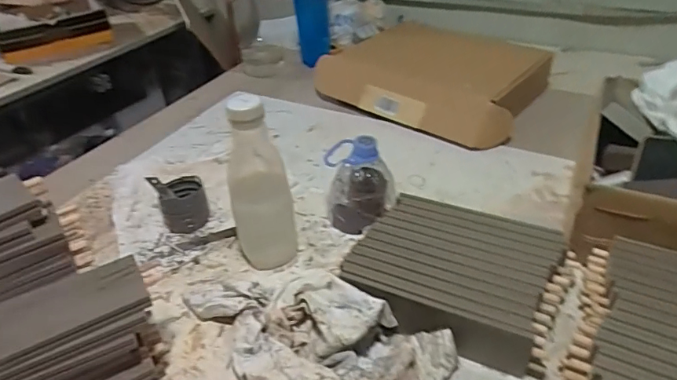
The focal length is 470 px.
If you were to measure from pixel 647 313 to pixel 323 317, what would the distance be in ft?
1.04

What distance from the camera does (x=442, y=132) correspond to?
2.755 ft

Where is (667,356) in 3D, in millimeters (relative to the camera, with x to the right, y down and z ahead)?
(292, 147, 418)

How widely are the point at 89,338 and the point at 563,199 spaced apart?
634mm

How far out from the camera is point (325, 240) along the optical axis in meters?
0.66

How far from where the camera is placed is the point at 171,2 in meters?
1.81

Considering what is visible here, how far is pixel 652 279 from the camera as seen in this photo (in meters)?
0.48

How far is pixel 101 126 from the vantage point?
1873mm

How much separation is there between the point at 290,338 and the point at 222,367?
8.7 centimetres

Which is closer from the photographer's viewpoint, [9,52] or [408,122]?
[408,122]

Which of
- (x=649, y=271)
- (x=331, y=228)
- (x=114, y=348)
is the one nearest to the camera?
(x=114, y=348)

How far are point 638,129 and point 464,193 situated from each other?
0.798 feet

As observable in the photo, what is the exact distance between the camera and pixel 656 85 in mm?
621

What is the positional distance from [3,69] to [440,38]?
4.605ft

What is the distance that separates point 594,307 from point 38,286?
56.3cm

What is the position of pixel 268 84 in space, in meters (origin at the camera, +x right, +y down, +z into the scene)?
(-0.176, -0.265, 1.181)

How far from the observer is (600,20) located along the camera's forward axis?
3.400ft

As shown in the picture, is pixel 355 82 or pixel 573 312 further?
pixel 355 82

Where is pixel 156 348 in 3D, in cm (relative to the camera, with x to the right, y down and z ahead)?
(-18.7, 16.3, 48.3)

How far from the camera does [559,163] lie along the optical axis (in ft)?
2.43

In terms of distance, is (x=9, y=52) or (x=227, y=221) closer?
(x=227, y=221)

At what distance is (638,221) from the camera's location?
0.51 m

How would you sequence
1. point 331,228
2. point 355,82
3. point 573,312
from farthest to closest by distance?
1. point 355,82
2. point 331,228
3. point 573,312
